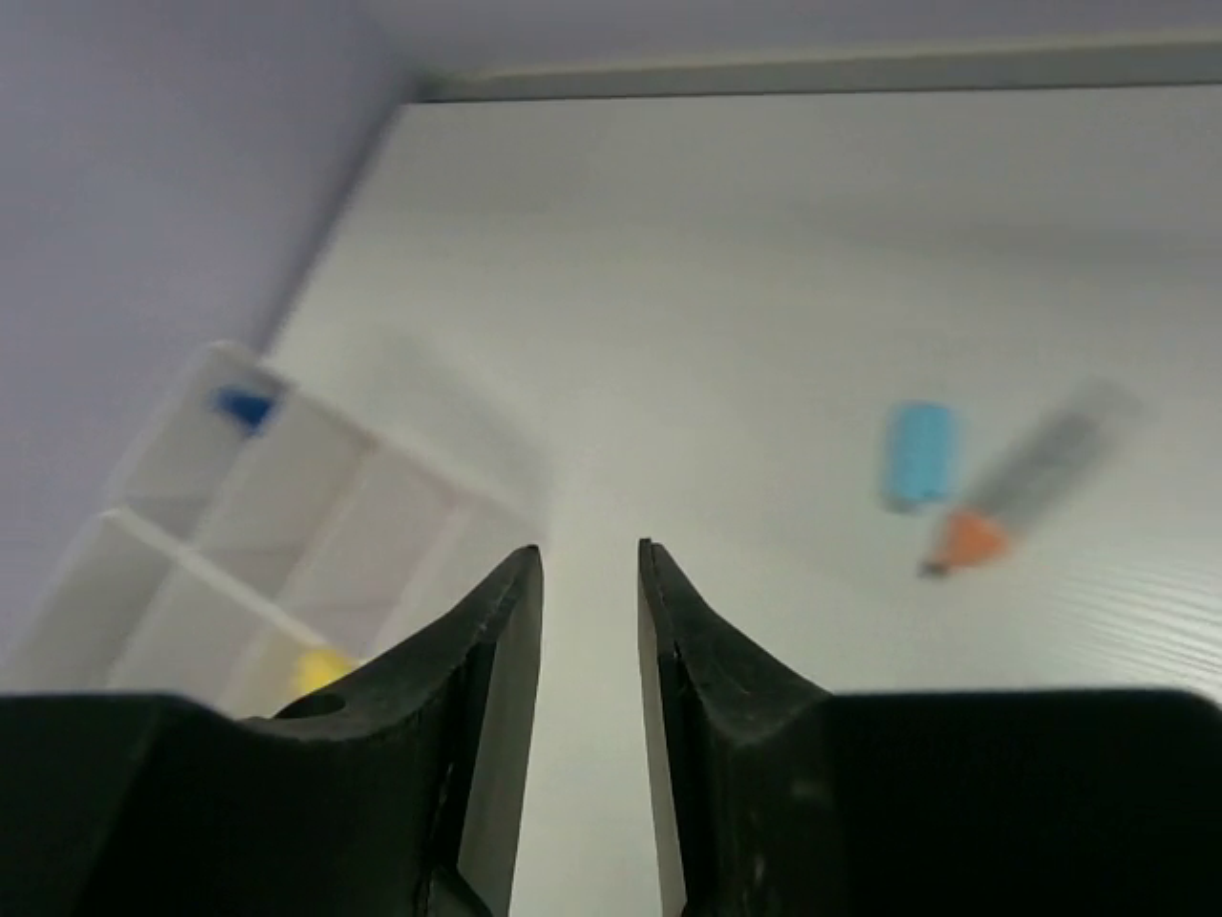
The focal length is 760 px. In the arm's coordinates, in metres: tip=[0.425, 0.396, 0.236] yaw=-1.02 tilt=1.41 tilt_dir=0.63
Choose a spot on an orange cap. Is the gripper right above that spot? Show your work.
Orange cap: pixel (974, 539)
Spot straight below the gripper: (835, 724)
Offset right in the picture: about 0.067 m
Offset up in the picture: about 0.062 m
Picture right, in the arm's axes = (cos(yaw), sin(yaw)) = (cos(-1.02), sin(-1.02)) = (0.523, -0.852)
Picture up, in the arm's axes = (-sin(yaw), cos(yaw)) = (0.852, 0.523)
Move = offset right * picture right + offset up * picture up = 0.067 * (0.523, -0.852) + 0.062 * (0.852, 0.523) = (0.088, -0.025) m
Goal = tip + move = (0.425, 0.396) + (0.088, -0.025) = (0.513, 0.371) m
Distance to move = sqrt(0.088^2 + (-0.025)^2) = 0.091 m
Lined up (within 0.02 m)? 0.091 >= 0.02, so no
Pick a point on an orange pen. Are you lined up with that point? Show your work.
Orange pen: pixel (1079, 434)
Spot straight below the gripper: (835, 724)
Offset right in the picture: about 0.114 m
Offset up in the picture: about 0.098 m
Picture right, in the arm's axes = (cos(yaw), sin(yaw)) = (cos(-1.02), sin(-1.02)) = (0.523, -0.852)
Picture up, in the arm's axes = (-sin(yaw), cos(yaw)) = (0.852, 0.523)
Move = offset right * picture right + offset up * picture up = 0.114 * (0.523, -0.852) + 0.098 * (0.852, 0.523) = (0.143, -0.046) m
Goal = tip + move = (0.425, 0.396) + (0.143, -0.046) = (0.568, 0.350) m
Distance to move = sqrt(0.143^2 + (-0.046)^2) = 0.150 m
Lined up (within 0.02 m)? 0.150 >= 0.02, so no
